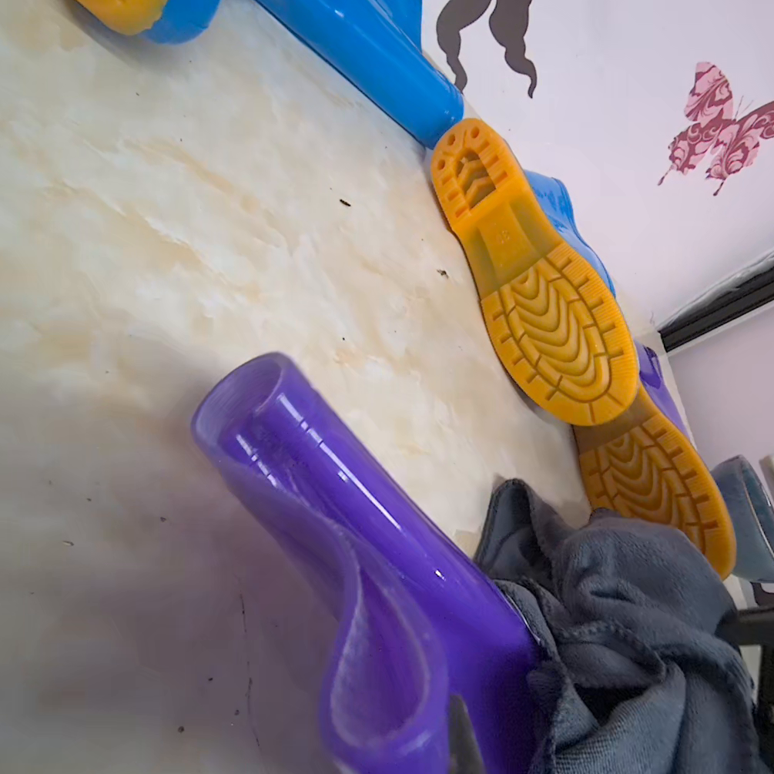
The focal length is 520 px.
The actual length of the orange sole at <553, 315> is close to 0.237 m.
